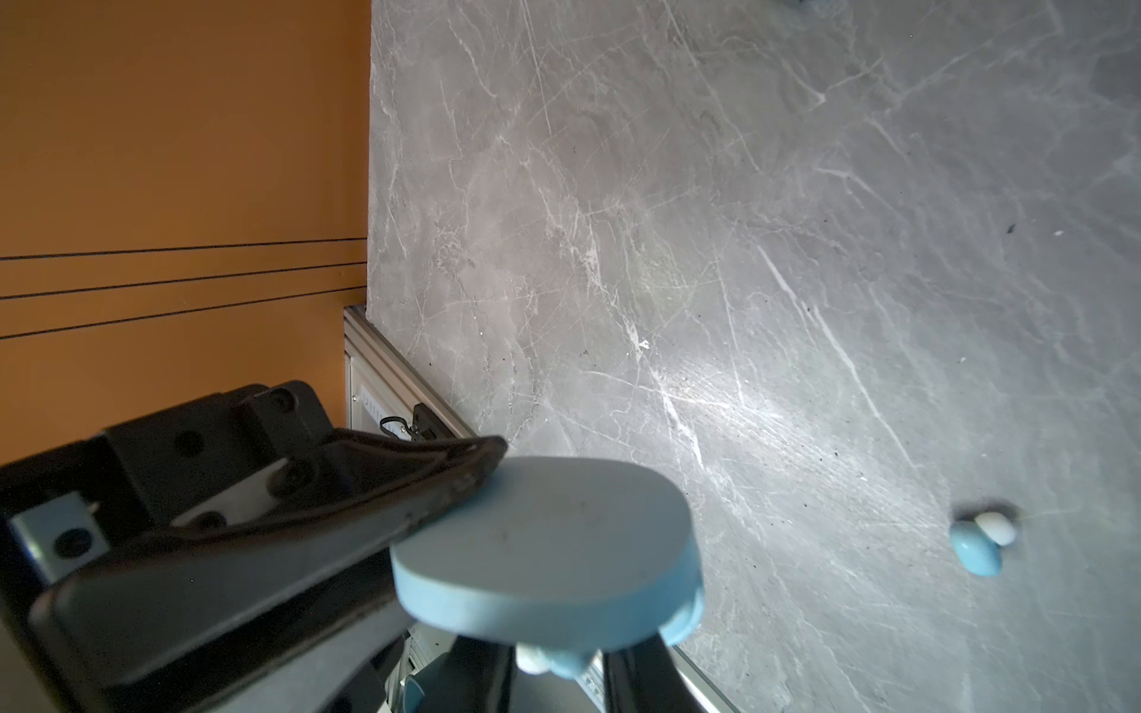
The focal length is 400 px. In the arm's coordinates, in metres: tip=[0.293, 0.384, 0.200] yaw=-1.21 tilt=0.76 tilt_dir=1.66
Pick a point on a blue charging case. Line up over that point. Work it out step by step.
Blue charging case: pixel (542, 542)
Spot straight below the gripper: (772, 368)
Offset right in the picture ≈ 0.013 m (measured parallel to the ground, though from here the point appears left of the landing spot)
Offset up in the picture ≈ 0.026 m (measured parallel to the ground, though from here the point appears below the landing spot)
Picture right, in the arm's axes = (cos(yaw), sin(yaw)) = (cos(-1.21), sin(-1.21)) = (0.353, -0.936)
Picture up, in the arm's axes = (-sin(yaw), cos(yaw)) = (0.936, 0.353)
Move = offset right × picture right + offset up × picture up = 0.013 × (0.353, -0.936) + 0.026 × (0.936, 0.353) = (0.029, -0.003) m
Target = tip + move = (0.293, 0.384) + (0.029, -0.003) = (0.322, 0.381) m
Distance to move = √(0.029² + (-0.003)²) = 0.029 m
Lined up already (within 0.02 m)? 0.029 ≥ 0.02, so no
